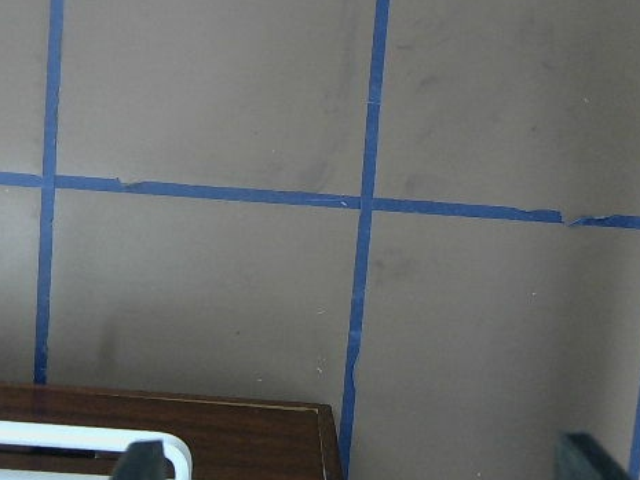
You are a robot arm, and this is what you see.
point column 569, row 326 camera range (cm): 51.4
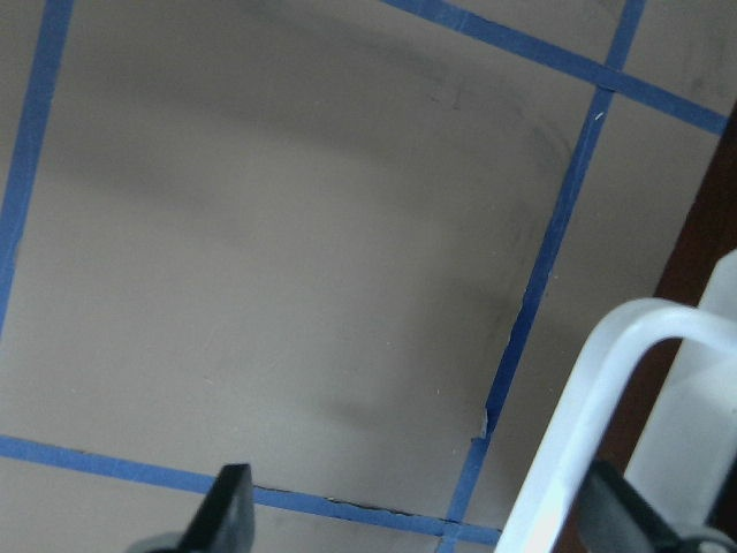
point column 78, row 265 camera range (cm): 23.1
